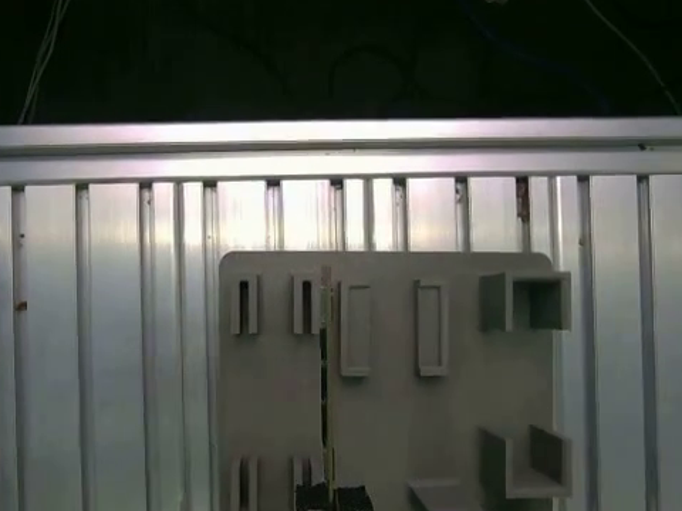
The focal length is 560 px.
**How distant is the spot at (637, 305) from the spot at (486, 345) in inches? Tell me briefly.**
4.2 in

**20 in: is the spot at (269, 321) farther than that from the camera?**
No.

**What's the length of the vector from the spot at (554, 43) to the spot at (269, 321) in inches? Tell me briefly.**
About 46.7 in.

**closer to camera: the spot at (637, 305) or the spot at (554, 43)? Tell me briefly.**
Should be the spot at (637, 305).

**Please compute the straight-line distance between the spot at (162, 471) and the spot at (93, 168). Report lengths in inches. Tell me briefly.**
I'd say 7.7 in.

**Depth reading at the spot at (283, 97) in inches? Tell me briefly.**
I'd say 47.8 in.

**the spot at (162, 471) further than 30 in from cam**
No.

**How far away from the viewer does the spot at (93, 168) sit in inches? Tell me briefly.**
I'd say 13.5 in.

